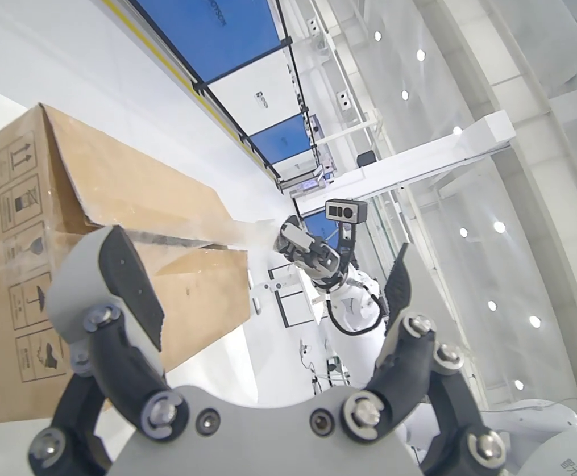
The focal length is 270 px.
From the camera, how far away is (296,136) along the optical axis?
442.4 cm

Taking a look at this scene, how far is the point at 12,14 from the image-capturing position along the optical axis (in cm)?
92.8

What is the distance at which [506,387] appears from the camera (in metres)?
5.789

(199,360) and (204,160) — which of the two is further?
(204,160)

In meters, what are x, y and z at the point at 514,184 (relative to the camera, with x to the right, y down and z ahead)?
(3.730, -0.876, 4.564)

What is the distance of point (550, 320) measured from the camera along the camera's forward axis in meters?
4.527

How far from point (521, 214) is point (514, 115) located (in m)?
1.617

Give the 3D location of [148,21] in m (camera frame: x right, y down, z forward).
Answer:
(-1.112, -1.729, 1.966)

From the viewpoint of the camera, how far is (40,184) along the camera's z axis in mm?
183

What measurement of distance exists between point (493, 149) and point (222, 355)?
547.0 centimetres

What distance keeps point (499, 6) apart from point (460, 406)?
6.205 meters

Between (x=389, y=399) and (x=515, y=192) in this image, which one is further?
(x=515, y=192)

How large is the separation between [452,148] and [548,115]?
140.5 centimetres

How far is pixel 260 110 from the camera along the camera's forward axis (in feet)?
11.596

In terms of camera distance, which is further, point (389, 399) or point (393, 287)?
point (393, 287)

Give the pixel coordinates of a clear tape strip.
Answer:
[243, 229]

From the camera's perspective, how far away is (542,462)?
325 millimetres

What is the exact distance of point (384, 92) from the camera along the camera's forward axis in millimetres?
6044
